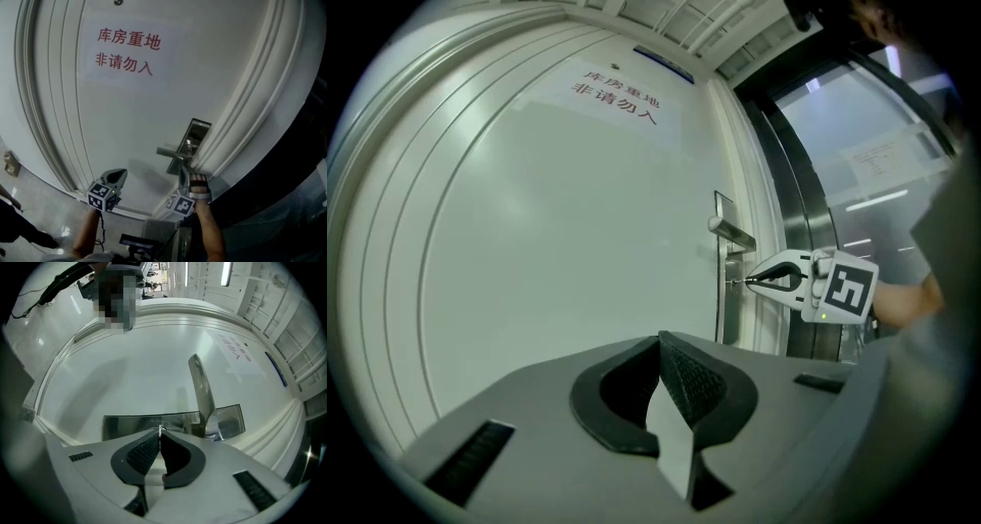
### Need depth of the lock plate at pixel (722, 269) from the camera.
283mm.

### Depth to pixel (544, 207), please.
149mm.

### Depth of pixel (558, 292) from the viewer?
147mm.

